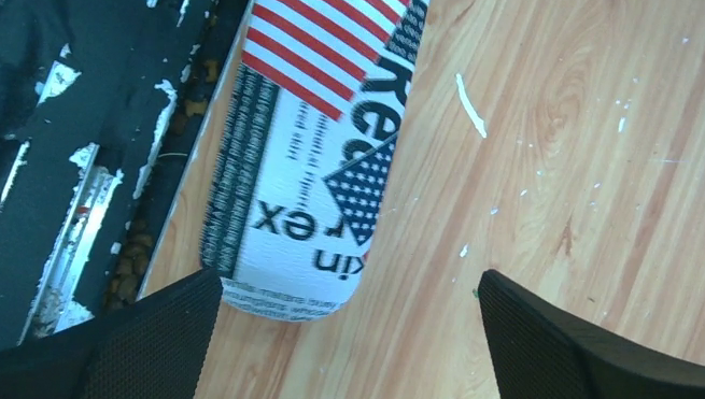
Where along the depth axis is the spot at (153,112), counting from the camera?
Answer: 175 millimeters from the camera.
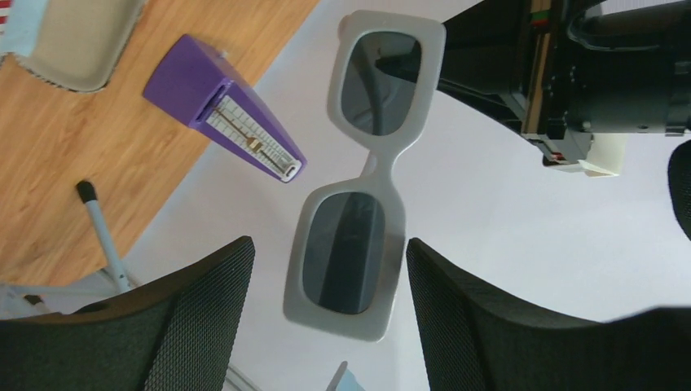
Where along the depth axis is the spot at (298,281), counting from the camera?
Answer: 145 millimeters from the camera.
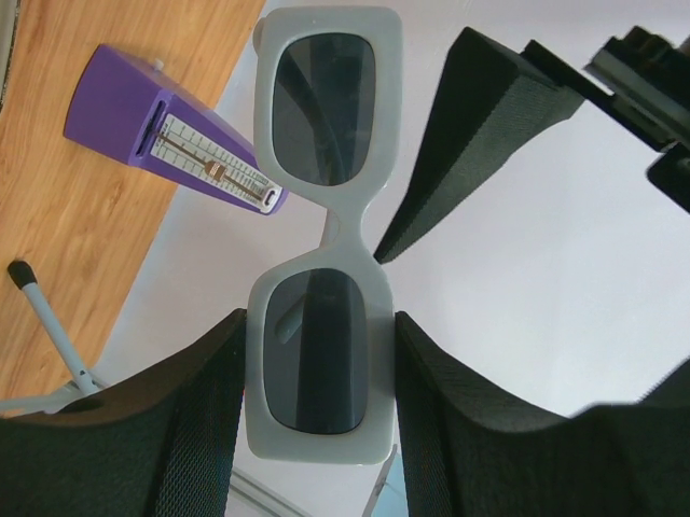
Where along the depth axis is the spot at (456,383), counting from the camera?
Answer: 85 millimeters from the camera.
